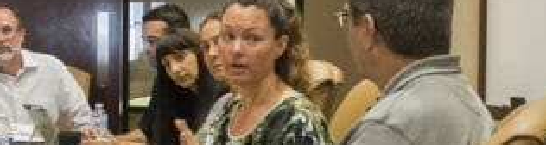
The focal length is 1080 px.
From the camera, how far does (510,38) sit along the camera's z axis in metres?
4.01

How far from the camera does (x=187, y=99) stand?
423cm

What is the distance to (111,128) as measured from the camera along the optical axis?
21.9 ft

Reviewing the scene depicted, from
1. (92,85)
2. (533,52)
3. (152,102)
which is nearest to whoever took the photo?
(533,52)

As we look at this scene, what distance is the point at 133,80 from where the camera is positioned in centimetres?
744

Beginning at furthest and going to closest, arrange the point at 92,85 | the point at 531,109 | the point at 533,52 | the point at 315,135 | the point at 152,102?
1. the point at 92,85
2. the point at 152,102
3. the point at 533,52
4. the point at 315,135
5. the point at 531,109

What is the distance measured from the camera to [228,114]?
2874mm

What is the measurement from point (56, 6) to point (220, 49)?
3.99 metres

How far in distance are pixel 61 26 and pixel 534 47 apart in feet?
11.9

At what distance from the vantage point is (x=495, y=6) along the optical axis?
4.26 metres

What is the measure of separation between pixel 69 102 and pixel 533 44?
2190mm

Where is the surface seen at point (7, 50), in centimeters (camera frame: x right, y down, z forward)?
(-115, -9, 483)

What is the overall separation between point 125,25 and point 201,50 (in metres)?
2.49

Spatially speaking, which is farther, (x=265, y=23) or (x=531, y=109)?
(x=265, y=23)

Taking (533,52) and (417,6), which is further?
(533,52)

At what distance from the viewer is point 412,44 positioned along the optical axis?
1.98 meters

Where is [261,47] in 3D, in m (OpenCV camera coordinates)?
(-0.03, -0.06, 2.64)

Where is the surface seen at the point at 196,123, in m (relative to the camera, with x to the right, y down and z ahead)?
(-0.29, 0.20, 4.17)

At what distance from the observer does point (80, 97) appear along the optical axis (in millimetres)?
4935

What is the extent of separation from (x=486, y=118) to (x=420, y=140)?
0.71ft

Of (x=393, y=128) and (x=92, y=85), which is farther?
(x=92, y=85)

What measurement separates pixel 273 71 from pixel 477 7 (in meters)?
2.06

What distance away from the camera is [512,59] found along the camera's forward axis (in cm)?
397
